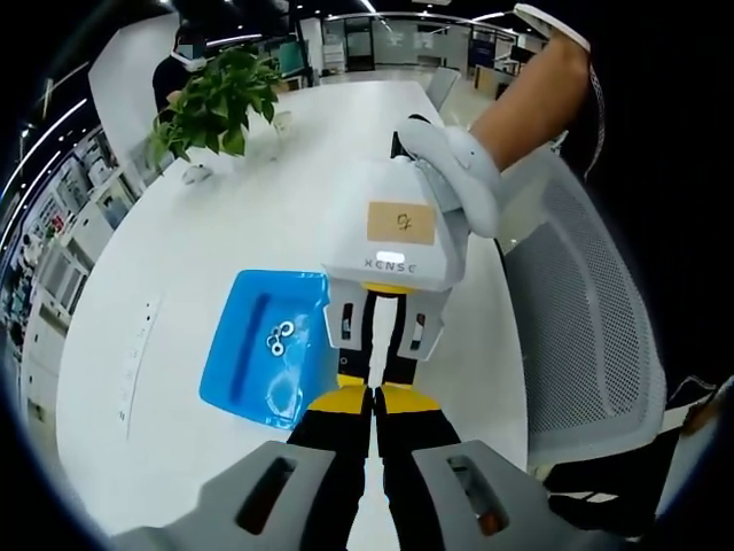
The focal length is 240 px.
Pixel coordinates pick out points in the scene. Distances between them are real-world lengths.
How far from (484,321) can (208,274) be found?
1.403 ft

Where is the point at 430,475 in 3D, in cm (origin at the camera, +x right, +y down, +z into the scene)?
(1.4, 4.9, 4.3)

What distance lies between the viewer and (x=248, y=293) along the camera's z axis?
0.931 ft

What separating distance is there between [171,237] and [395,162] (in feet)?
1.899

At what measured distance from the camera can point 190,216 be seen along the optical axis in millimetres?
452

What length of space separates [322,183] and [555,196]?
16.75 inches

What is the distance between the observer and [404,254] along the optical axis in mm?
88

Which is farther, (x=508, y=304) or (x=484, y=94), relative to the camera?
(x=484, y=94)

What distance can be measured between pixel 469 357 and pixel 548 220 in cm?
23.4

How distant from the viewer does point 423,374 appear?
247 mm

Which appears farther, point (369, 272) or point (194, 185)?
point (194, 185)

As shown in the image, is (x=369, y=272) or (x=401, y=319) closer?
(x=369, y=272)

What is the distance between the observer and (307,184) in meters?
0.465

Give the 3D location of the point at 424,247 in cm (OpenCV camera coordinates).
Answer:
(1.9, -1.1, 8.8)

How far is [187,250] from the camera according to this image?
38.2 centimetres

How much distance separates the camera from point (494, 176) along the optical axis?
7.8 centimetres

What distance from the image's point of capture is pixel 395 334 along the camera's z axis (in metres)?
0.169

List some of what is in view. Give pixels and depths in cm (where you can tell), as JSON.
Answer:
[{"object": "grey mesh chair", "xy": [585, 323]}, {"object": "container", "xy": [243, 372], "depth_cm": 24.9}]
